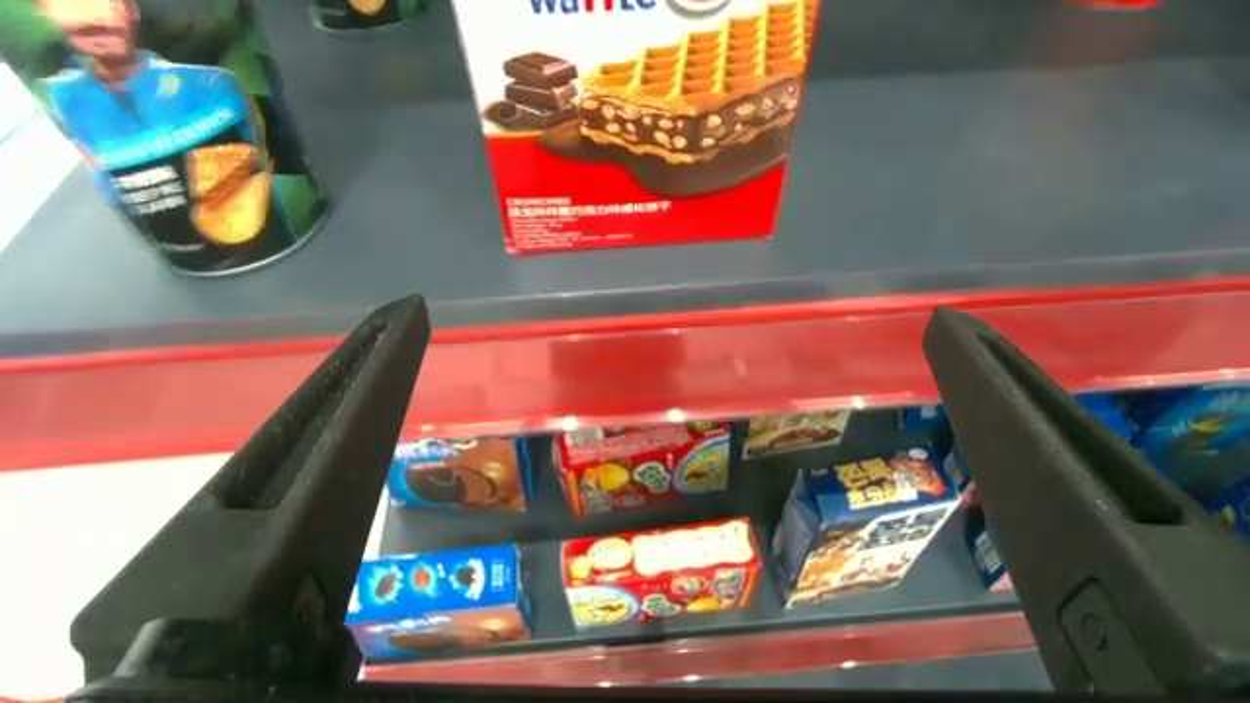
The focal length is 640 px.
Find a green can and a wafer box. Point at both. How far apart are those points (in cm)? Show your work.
Green can: pixel (149, 71), depth ~ 17.5 cm
Wafer box: pixel (639, 90), depth ~ 17.9 cm
Gap across the image ~ 13.6 cm
Depth gap = 17.9 - 17.5 = 0.4 cm
Total distance = sqrt(gap across the image**2 + depth gap**2) = sqrt(13.6**2 + 0.4**2) = 13.6 cm
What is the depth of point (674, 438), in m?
0.517
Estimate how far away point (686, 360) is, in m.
0.214
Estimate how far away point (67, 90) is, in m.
0.176
